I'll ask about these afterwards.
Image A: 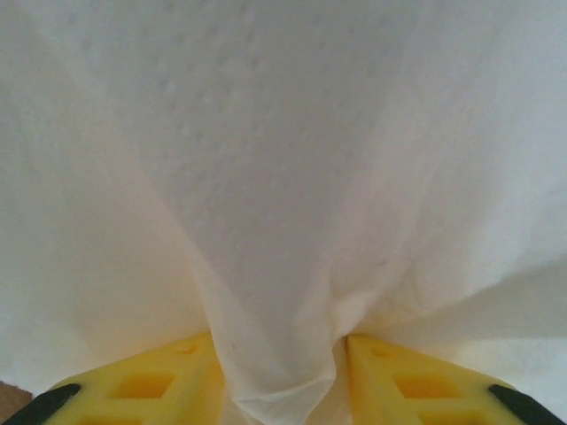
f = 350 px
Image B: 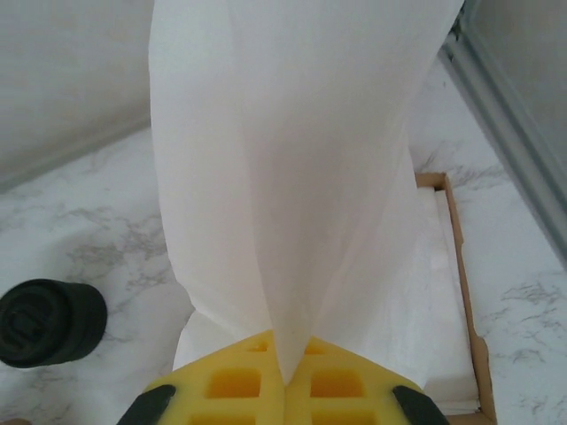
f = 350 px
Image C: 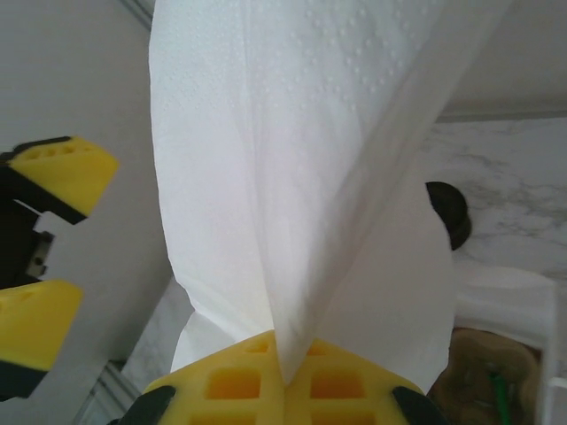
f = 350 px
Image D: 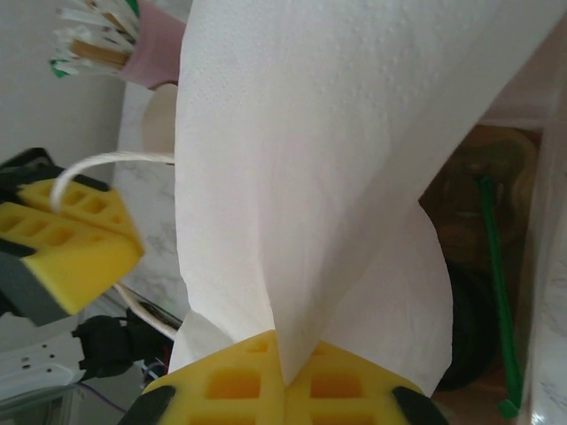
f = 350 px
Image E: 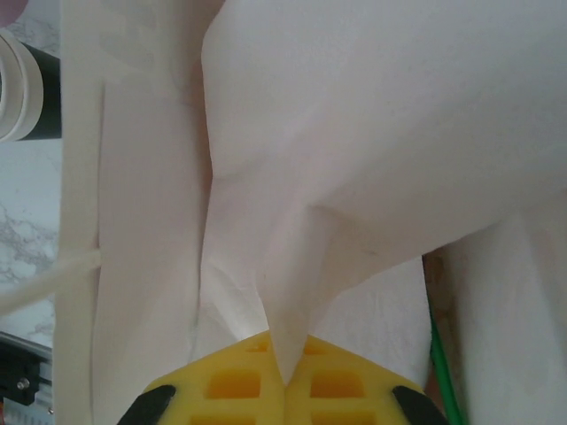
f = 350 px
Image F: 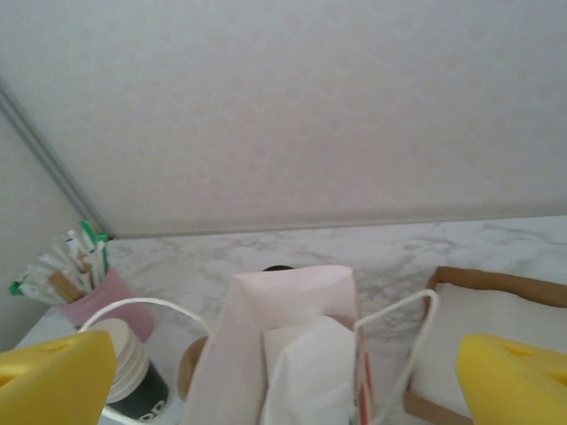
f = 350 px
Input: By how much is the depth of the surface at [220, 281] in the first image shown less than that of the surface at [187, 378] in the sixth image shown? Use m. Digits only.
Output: 0.425
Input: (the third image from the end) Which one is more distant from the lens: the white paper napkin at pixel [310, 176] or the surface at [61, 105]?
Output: surface at [61, 105]
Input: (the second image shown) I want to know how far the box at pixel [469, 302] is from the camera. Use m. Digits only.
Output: 0.312
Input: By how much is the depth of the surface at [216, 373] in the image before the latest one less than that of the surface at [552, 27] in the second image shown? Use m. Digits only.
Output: 0.260
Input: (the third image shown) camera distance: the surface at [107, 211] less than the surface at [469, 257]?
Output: no
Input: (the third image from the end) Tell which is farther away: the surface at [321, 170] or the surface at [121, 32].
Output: surface at [121, 32]
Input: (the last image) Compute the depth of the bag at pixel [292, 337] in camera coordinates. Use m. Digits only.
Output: 0.363
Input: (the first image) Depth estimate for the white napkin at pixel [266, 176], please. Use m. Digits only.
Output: 0.062
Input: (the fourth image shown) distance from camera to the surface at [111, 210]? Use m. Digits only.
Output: 0.164
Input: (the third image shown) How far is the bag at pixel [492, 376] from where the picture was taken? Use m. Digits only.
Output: 0.417
